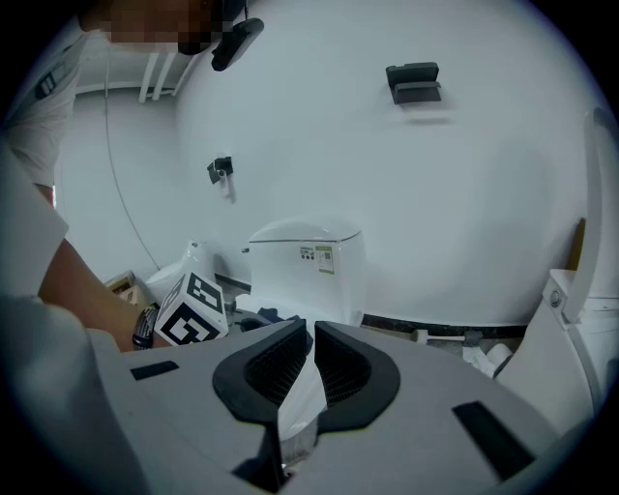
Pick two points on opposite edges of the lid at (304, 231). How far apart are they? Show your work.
Real size ≈ 6.5 cm
Opposite edges: (304, 217), (305, 241)
Size in pixels = √((305 - 304)² + (241 - 217)²) = 24 px
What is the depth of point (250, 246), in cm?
50.7
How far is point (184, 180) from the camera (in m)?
1.28
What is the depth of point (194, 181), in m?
1.14
